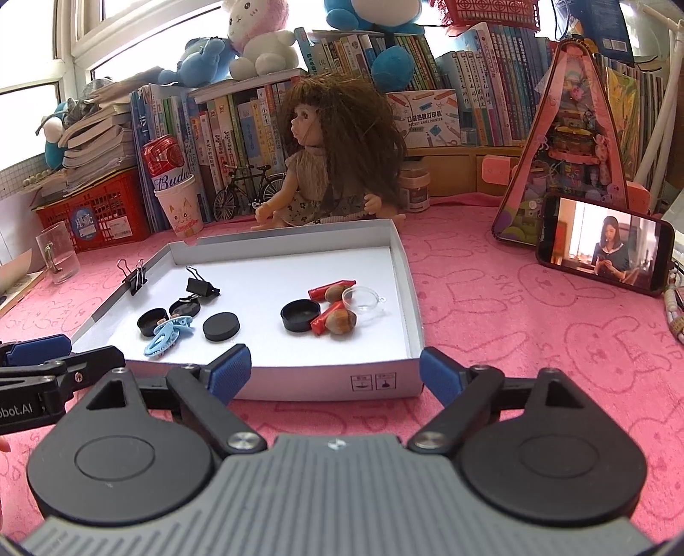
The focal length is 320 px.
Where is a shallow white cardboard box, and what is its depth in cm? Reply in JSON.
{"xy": [260, 271], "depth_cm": 35.7}
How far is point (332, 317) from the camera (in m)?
0.245
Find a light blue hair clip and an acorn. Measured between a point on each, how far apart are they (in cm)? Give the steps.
Light blue hair clip: pixel (167, 332), depth: about 24.7 cm
Acorn: pixel (340, 321), depth: about 24.2 cm
Offset across the image: about 15.2 cm
Depth offset = 24.7 - 24.2 = 0.5 cm
Distance = sqrt(offset across the image^2 + depth offset^2) = sqrt(15.2^2 + 0.5^2) = 15.2 cm
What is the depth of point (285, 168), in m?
0.545
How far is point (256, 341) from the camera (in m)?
0.252
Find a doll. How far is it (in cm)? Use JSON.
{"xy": [343, 141], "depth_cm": 37.9}
